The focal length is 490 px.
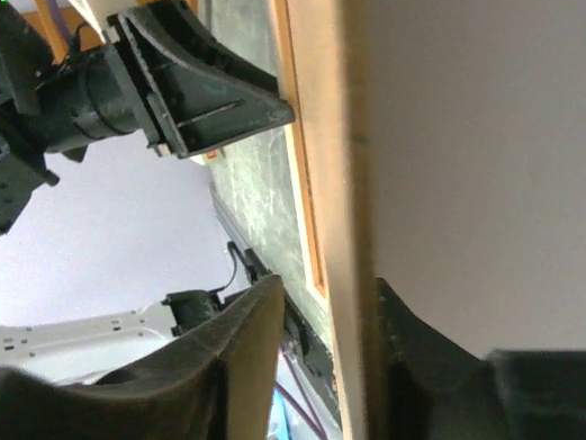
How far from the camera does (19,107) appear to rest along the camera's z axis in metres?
0.357

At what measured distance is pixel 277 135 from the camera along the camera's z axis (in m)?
0.457

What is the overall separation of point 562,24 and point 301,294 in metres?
0.450

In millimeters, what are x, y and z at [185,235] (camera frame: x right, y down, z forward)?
(-197, 29, 929)

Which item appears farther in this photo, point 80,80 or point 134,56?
point 80,80

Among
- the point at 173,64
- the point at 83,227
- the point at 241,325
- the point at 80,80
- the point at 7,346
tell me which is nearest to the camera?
the point at 241,325

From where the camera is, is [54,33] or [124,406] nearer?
[124,406]

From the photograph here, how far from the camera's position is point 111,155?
80.3 centimetres

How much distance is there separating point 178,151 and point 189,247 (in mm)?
612

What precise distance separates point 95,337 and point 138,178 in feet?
1.105

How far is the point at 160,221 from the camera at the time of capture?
894 mm

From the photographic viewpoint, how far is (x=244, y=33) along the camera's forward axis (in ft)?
1.476

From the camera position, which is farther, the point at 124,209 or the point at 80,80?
the point at 124,209

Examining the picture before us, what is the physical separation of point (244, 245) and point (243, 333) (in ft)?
2.224

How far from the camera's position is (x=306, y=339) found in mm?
609

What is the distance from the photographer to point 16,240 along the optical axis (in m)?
0.797

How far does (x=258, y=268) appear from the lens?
0.702m

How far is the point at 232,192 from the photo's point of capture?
0.752 m

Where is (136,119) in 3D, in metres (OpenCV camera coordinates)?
(-0.110, -0.071, 0.359)

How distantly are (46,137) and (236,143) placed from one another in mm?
261

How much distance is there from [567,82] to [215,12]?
0.436 m

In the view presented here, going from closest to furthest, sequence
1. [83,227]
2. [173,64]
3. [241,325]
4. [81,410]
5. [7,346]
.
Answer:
1. [81,410]
2. [241,325]
3. [173,64]
4. [7,346]
5. [83,227]

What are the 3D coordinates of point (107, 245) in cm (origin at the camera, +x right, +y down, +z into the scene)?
(-31.4, 4.4, 86.8)
